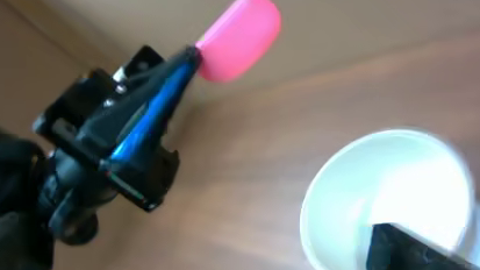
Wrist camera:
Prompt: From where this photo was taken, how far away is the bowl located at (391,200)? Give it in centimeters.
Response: 42.8 centimeters or so.

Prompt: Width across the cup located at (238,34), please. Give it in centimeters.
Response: I'd put it at 3.7 centimeters.

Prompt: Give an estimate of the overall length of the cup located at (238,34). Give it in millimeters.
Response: It's 67 millimeters long.

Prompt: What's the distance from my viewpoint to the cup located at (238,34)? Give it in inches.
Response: 9.5 inches, roughly.

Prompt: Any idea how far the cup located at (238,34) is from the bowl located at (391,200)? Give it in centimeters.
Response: They're about 31.1 centimeters apart.

